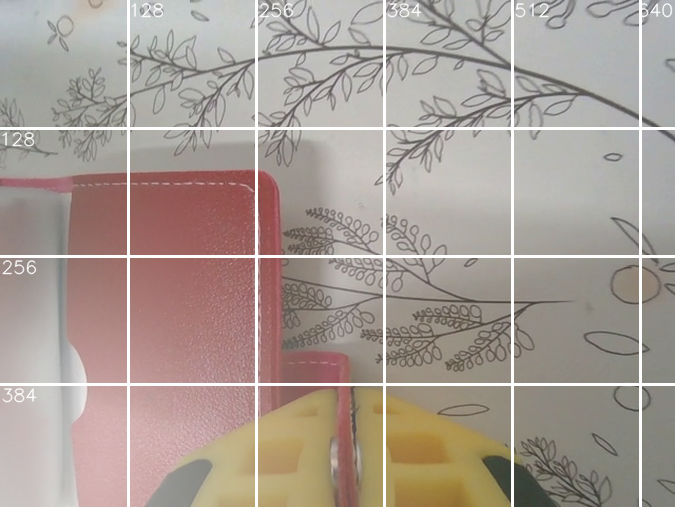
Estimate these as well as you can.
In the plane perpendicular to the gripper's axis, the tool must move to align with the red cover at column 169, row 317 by 1.6in left and 0.8in up.
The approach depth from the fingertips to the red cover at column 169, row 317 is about 0.3in.
